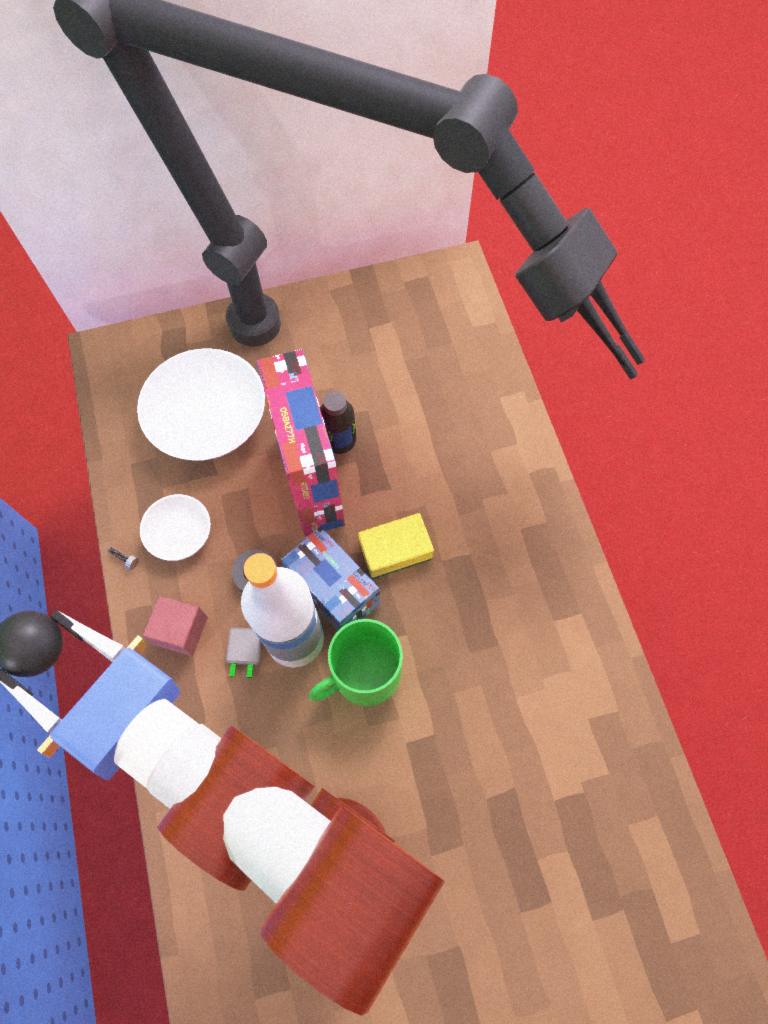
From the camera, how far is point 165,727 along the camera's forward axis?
690 millimetres

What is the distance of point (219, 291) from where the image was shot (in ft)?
4.370

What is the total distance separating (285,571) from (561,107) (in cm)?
197.7

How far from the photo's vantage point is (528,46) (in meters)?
2.365

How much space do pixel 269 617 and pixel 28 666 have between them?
0.233 meters

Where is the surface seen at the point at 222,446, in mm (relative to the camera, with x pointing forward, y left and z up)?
(1131, 232, 94)

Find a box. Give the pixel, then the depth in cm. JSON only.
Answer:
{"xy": [302, 440], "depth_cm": 91.1}

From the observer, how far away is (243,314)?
3.783 ft

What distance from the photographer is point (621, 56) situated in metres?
2.347

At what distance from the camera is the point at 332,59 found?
0.761m

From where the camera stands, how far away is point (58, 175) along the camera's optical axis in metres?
1.042

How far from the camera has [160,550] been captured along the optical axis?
1.071 meters

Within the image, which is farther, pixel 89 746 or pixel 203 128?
pixel 203 128

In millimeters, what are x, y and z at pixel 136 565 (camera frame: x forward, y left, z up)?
(1073, 337, -73)

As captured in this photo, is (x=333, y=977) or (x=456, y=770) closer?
(x=333, y=977)

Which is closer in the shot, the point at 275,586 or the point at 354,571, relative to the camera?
the point at 275,586

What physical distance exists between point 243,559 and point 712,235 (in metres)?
1.687

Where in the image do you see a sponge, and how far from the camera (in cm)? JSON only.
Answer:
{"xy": [395, 546], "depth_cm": 104.1}

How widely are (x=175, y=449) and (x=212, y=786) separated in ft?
1.878
